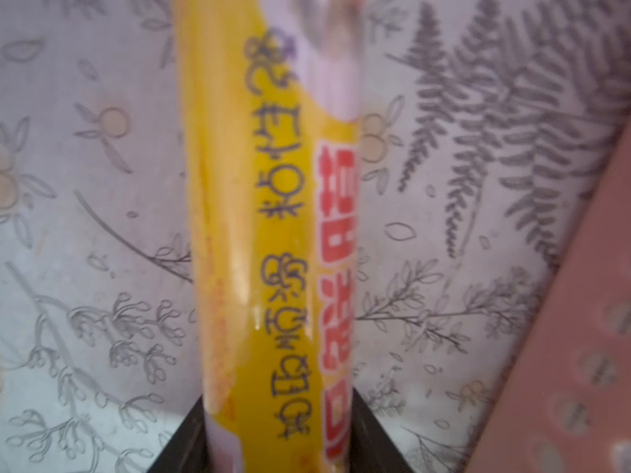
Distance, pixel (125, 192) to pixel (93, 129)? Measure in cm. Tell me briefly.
Around 1.8 cm.
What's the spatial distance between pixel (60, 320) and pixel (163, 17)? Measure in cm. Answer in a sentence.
That's roughly 9.2 cm.
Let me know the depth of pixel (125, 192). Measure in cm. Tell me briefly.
7.3 cm or so.
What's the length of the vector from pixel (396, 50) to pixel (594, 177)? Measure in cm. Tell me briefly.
Just about 6.9 cm.
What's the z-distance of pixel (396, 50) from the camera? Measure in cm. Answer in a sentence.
The camera is 7.7 cm from pixel (396, 50).
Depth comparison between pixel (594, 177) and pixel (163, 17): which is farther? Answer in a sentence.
Pixel (594, 177) is deeper.
